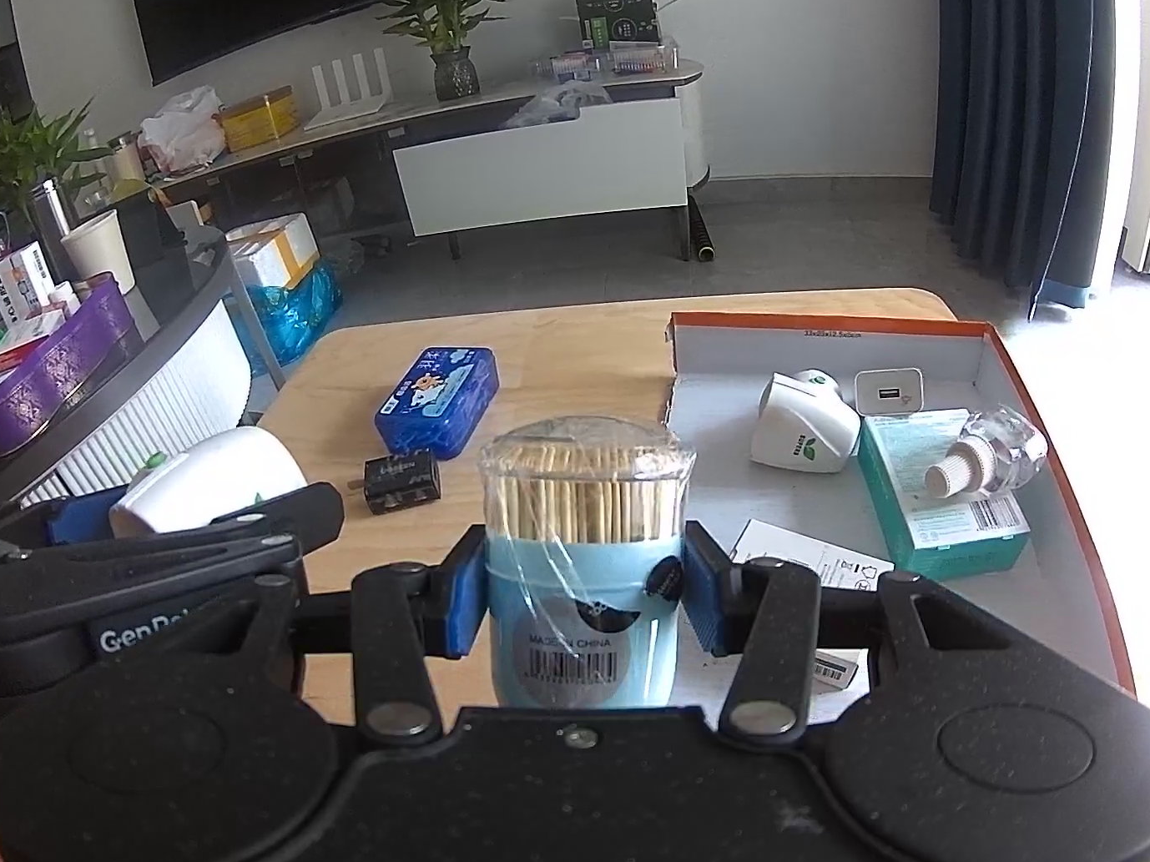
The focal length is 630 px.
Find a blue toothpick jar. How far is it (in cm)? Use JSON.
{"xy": [586, 539], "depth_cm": 11.2}
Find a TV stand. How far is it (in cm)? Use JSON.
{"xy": [544, 163], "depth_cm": 118.3}
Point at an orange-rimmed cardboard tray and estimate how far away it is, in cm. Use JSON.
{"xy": [828, 328], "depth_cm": 38.7}
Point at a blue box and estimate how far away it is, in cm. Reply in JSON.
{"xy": [437, 401], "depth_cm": 39.7}
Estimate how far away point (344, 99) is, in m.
1.47
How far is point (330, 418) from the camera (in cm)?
45.5
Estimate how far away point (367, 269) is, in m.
1.64
